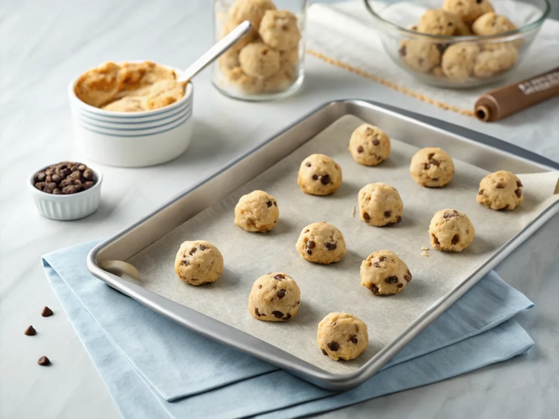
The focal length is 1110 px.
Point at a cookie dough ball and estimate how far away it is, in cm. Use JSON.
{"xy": [385, 273], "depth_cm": 81.0}
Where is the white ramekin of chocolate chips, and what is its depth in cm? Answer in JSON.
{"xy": [66, 190], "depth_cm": 88.6}
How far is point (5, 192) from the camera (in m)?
0.938
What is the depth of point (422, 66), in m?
1.069
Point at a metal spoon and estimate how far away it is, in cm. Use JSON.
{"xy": [215, 51], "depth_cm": 98.2}
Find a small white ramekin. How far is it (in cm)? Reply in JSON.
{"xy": [132, 132], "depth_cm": 94.0}
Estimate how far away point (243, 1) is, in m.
1.021
